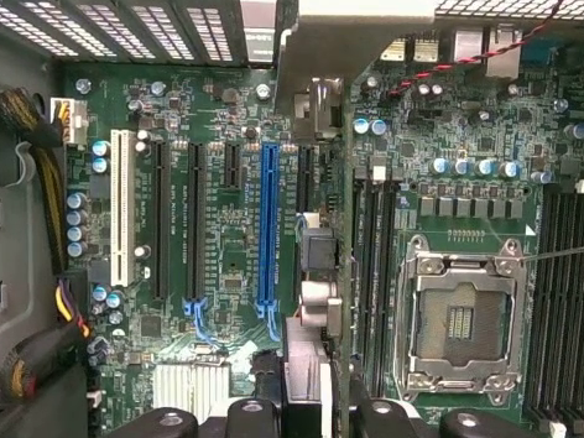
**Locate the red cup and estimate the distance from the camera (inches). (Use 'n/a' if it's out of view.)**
n/a

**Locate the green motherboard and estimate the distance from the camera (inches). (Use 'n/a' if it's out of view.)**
column 204, row 123, 10.7 in

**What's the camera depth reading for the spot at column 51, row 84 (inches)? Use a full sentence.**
The distance from the camera to the spot at column 51, row 84 is 10.3 in.

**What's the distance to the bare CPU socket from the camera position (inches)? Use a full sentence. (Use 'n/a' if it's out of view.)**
From the look of it, the bare CPU socket is 11.3 in from the camera.

